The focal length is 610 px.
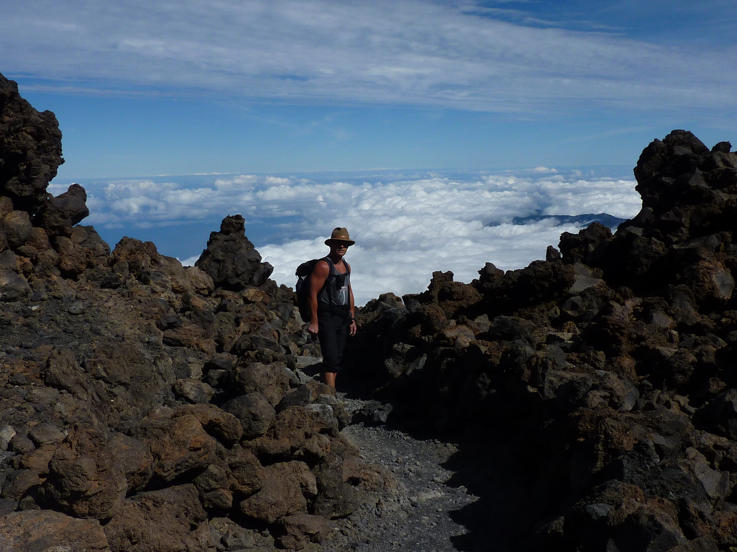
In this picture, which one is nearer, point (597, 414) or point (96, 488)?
point (96, 488)

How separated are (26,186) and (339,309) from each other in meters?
6.69

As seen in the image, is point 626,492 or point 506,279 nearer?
point 626,492

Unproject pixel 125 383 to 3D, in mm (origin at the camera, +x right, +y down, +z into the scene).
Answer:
(-3252, 1443, 8156)

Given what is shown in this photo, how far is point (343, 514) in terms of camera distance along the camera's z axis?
23.1 feet

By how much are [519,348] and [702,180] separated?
20.8 ft

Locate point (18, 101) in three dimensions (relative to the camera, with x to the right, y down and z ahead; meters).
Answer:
(-6.53, -3.25, 11.35)

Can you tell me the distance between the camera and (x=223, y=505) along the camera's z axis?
21.1 ft

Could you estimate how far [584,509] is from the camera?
564 cm

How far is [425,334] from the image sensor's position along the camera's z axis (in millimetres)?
11555

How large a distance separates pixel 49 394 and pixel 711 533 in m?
7.12

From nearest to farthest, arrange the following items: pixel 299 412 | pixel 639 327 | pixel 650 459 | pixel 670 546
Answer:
pixel 670 546
pixel 650 459
pixel 299 412
pixel 639 327

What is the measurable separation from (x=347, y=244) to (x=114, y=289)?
574 centimetres

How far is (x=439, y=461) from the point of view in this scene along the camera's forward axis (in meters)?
8.62

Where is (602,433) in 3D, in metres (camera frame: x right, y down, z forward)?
(2.51, 1.69, 6.52)

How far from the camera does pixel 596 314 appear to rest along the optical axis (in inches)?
414

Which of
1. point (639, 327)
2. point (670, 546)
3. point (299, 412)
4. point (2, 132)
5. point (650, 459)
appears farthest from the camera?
point (2, 132)

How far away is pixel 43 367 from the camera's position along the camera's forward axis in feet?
25.7

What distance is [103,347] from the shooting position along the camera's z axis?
27.4 ft

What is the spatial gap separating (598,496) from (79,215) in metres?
11.6

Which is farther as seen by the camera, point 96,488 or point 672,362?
point 672,362

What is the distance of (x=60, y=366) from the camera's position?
7.59m

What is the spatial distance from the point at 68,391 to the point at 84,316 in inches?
142
